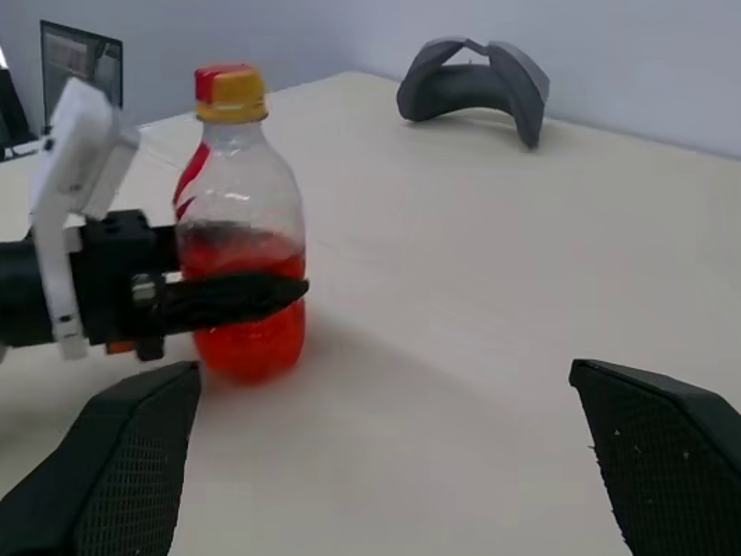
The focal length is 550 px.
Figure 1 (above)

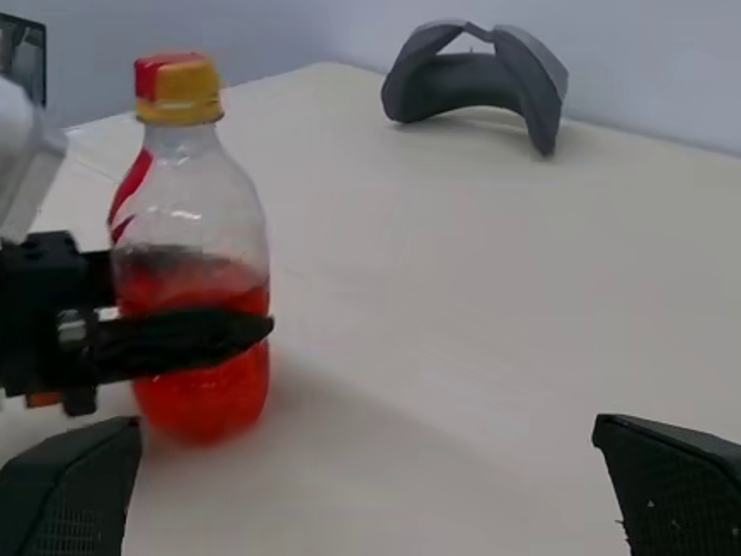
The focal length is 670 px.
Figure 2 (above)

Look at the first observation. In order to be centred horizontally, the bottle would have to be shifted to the right.
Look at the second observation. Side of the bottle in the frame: left.
